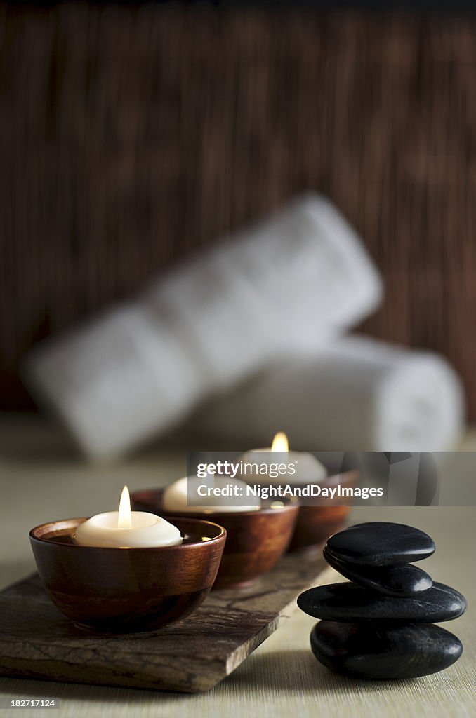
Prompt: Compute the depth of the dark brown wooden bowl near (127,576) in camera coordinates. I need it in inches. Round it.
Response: ~22 inches

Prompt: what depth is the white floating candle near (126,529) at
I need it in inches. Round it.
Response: ~22 inches

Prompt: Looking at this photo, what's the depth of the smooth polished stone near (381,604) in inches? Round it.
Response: ~22 inches

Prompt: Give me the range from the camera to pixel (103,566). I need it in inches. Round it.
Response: ~22 inches

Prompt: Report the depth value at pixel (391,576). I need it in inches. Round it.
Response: ~22 inches

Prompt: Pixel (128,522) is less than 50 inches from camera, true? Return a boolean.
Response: true

